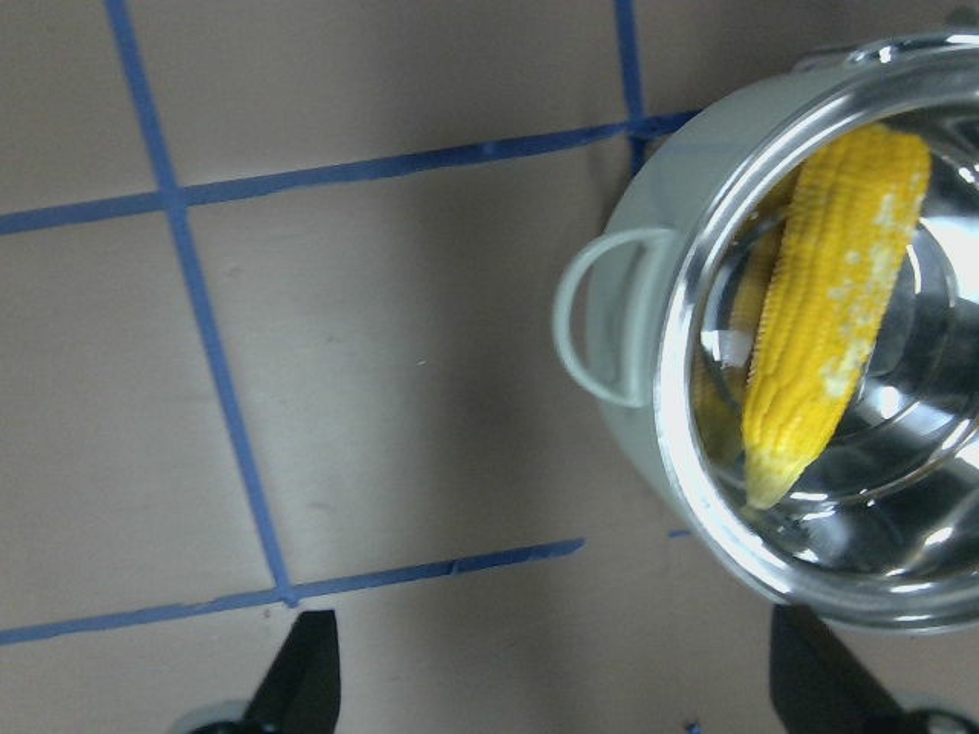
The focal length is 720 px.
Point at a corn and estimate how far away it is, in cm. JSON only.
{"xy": [854, 207], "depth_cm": 30.6}
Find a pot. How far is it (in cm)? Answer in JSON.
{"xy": [906, 549], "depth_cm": 34.3}
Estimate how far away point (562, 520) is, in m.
0.447
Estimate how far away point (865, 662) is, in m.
0.498
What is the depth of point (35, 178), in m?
0.367
